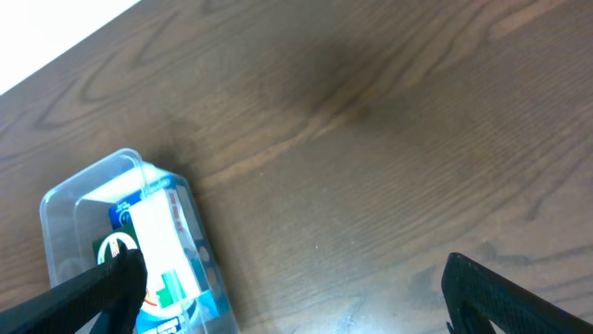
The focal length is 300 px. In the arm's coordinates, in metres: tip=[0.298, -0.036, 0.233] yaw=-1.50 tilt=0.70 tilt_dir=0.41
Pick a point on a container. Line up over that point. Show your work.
Container: at (81, 204)
Going straight down, the gripper lands at: (355, 246)
Gap right in the picture ≈ -0.307 m
Gap up in the picture ≈ 0.043 m
Picture right, in the arm's axes = (cos(yaw), sin(yaw)) = (cos(-1.50), sin(-1.50)) = (0.071, -0.997)
Picture up, in the arm's axes = (-sin(yaw), cos(yaw)) = (0.997, 0.071)
Move = gap right × picture right + gap up × picture up = -0.307 × (0.071, -0.997) + 0.043 × (0.997, 0.071) = (0.021, 0.309) m
New position = tip + move = (0.298, -0.036) + (0.021, 0.309) = (0.319, 0.273) m
Length of the move = √(0.021² + 0.309²) = 0.310 m
Lined up to begin with (within 0.02 m)? 0.310 ≥ 0.02, so no
